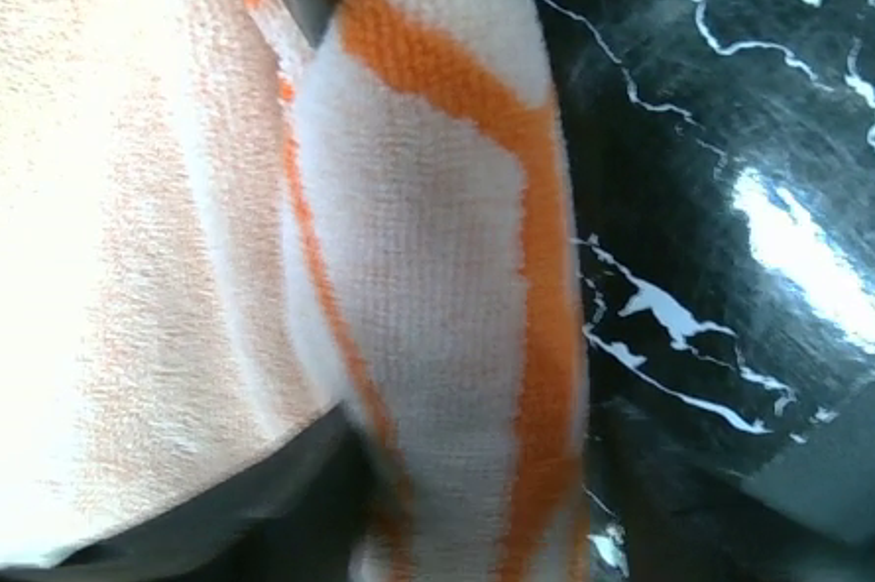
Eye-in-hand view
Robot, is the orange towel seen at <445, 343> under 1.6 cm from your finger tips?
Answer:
Nope.
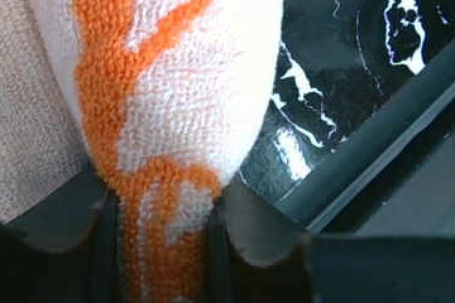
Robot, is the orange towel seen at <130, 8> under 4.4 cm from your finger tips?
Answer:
Nope.
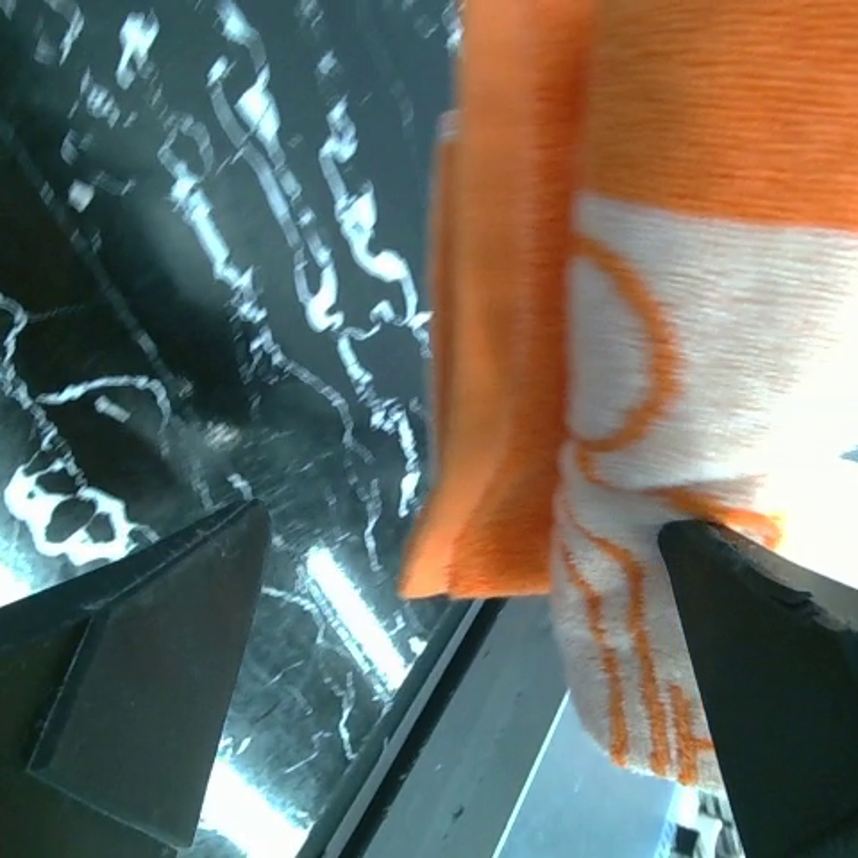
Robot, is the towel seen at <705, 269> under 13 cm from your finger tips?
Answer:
Yep.
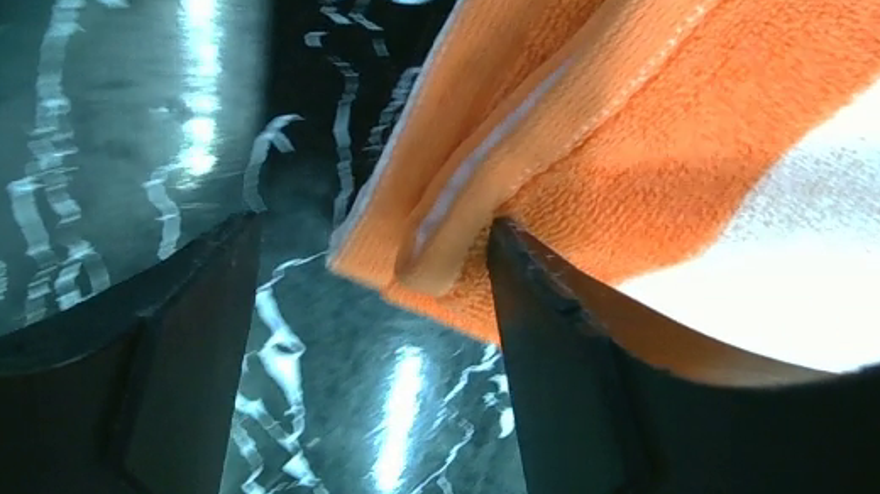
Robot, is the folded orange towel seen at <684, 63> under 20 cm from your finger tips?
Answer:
Yep.
